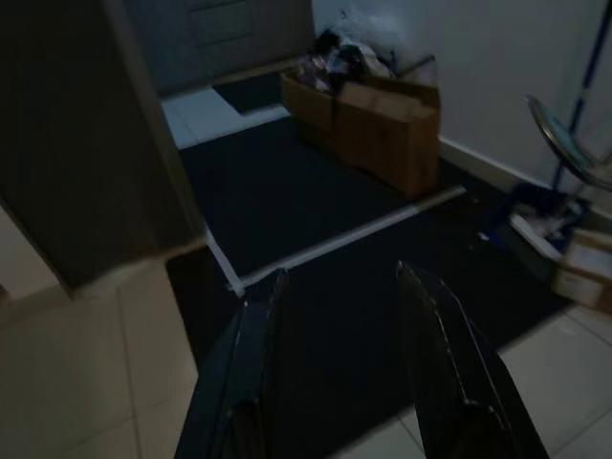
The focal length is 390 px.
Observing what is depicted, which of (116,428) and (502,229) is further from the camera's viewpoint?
(502,229)

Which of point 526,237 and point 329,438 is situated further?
point 526,237

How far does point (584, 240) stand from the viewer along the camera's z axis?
102.0cm

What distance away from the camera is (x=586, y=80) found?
1.043 m

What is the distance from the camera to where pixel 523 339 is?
94.1 cm

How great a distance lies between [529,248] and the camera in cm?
112.2

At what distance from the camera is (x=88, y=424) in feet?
3.029

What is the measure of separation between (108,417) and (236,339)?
1.061m

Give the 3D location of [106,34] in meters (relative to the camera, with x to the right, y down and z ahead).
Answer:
(-0.513, -0.485, 0.984)

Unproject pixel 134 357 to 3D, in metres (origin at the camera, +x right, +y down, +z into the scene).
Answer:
(-0.476, 0.351, 1.055)

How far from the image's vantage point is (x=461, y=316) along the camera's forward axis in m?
0.081

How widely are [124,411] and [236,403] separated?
41.50 inches

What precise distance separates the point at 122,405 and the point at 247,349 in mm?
1060

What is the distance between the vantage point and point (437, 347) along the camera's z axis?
0.079 metres

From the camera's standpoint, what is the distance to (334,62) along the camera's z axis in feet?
5.157

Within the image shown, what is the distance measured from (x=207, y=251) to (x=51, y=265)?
1.576 ft

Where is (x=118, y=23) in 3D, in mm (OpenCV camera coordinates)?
(-485, -515, 986)

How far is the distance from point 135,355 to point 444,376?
1.147 metres

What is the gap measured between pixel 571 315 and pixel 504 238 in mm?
293

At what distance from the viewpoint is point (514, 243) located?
3.816ft
